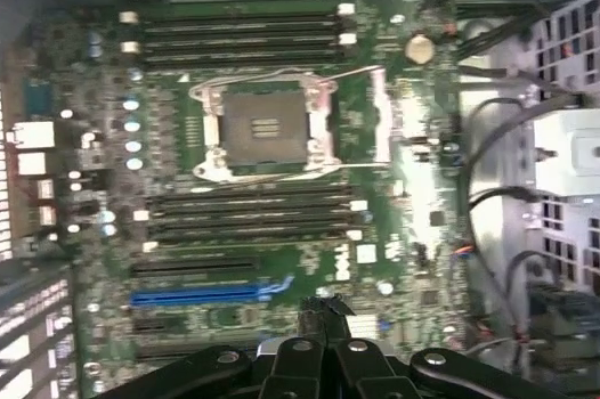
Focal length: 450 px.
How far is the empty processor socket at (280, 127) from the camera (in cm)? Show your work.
True size ≈ 8.8 cm
Endpoints: (204, 131), (328, 125)
Size in the image = √((328 − 204)² + (131 − 125)²) = 124 px
Distance = focal length × true size ÷ size in the image = 450 × 8.8 ÷ 124 = 31.9 cm
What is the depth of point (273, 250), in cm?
32.3
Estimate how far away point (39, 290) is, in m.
0.27
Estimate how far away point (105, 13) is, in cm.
31.2
